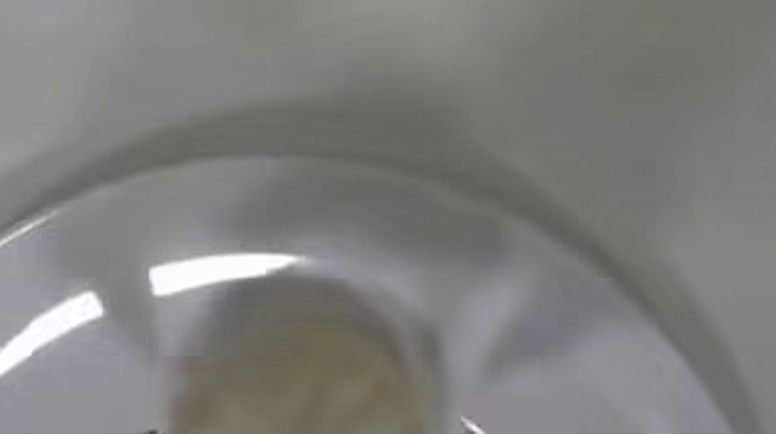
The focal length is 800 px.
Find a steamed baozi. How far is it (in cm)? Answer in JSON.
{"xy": [294, 403], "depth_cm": 25.7}
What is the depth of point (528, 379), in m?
0.26
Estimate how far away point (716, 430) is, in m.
0.25
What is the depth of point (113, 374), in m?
0.25
